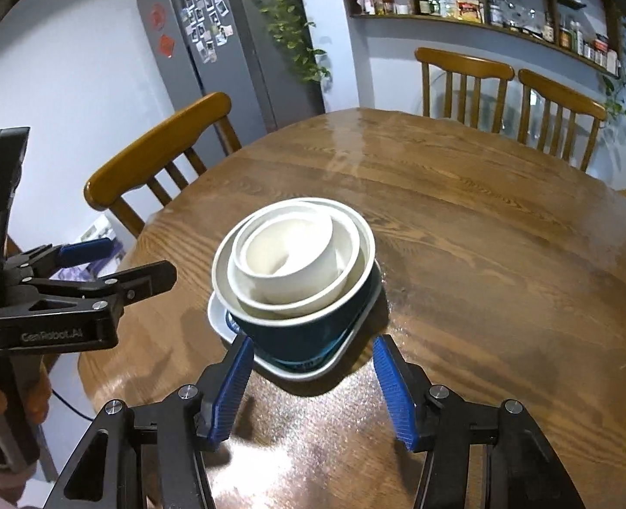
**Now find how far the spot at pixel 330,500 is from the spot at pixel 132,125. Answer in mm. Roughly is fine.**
1989 millimetres

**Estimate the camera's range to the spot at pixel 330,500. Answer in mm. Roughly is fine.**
141 millimetres

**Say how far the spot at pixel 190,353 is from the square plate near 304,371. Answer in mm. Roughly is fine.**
136 millimetres

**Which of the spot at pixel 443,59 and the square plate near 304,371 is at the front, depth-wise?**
the square plate near 304,371

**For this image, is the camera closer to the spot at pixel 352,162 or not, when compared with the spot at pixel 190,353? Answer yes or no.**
no

